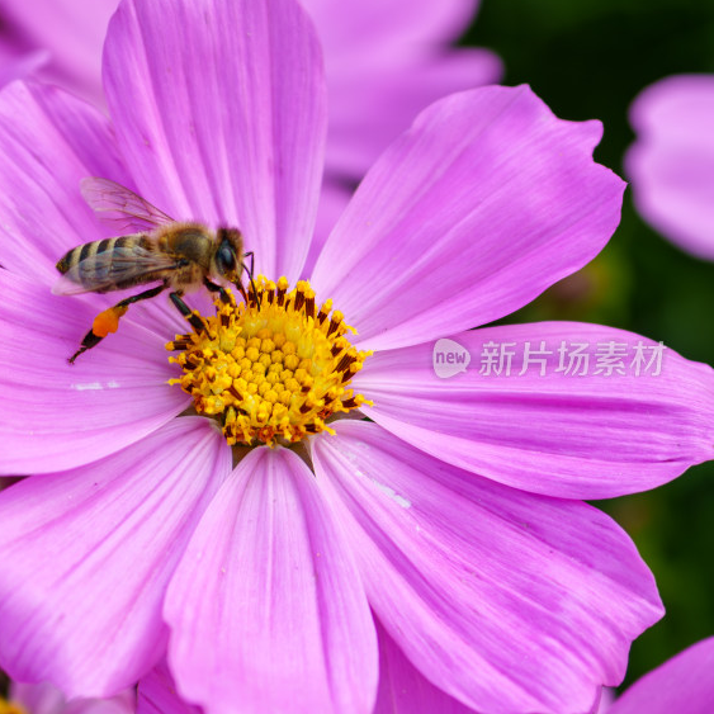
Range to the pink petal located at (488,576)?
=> Somewhere near 11.9 cm.
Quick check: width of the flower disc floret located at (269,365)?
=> My estimate is 1.4 cm.
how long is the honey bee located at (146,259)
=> It's 1.3 cm long.
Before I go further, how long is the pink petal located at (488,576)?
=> Around 2.4 cm, longest side.
